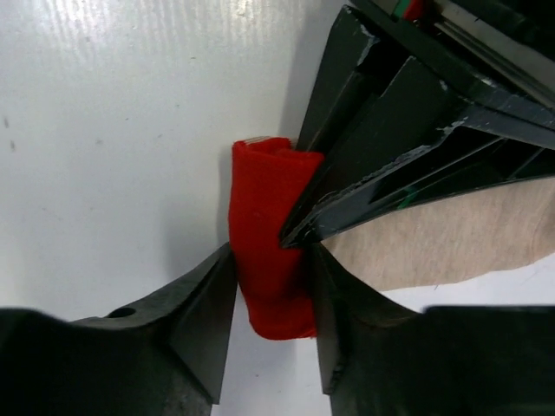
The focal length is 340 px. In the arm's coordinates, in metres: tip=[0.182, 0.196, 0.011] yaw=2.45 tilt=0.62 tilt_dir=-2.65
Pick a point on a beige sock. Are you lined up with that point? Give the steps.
Beige sock: at (457, 238)
Where the gripper would land if lowered vertically: (272, 248)
Gap right in the image ≈ 0.106 m
Gap up in the image ≈ -0.010 m (measured in the arm's xy plane; from this camera angle, the point appears above the landing spot)
Image right, in the arm's axes = (cos(yaw), sin(yaw)) = (cos(2.45), sin(2.45)) = (-0.770, 0.638)
Image up, in the arm's axes = (-sin(yaw), cos(yaw)) = (-0.638, -0.770)
Move = gap right · image right + gap up · image up = 0.106 · (-0.770, 0.638) + (-0.010) · (-0.638, -0.770) = (-0.075, 0.075) m
Goal = tip + move = (0.182, 0.196) + (-0.075, 0.075) = (0.107, 0.271) m
Distance to move = √((-0.075)² + 0.075²) = 0.106 m
Lined up (within 0.02 m)? 0.106 ≥ 0.02, so no
